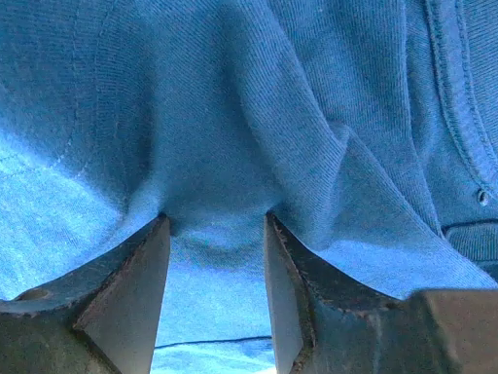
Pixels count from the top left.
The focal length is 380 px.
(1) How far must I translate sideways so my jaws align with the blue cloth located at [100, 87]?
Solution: Left 37 mm
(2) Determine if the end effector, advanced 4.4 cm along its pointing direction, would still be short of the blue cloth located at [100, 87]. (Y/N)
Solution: N
